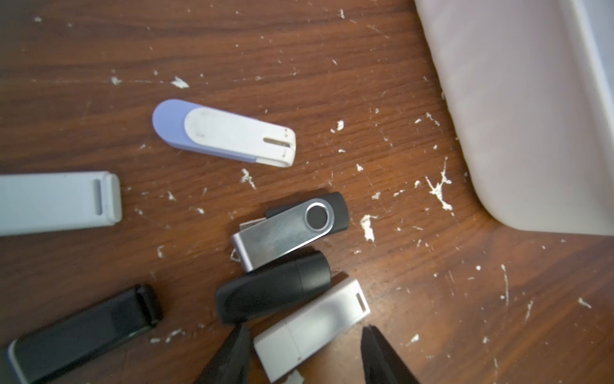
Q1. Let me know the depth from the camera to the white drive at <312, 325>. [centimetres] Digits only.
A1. 10.0

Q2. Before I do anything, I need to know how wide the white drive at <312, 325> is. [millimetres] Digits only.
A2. 20

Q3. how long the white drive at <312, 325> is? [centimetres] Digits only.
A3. 5.5

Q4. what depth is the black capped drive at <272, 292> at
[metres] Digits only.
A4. 0.093

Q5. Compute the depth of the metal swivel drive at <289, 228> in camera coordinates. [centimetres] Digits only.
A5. 9.6

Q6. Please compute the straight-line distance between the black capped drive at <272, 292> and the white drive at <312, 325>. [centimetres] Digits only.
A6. 2.5

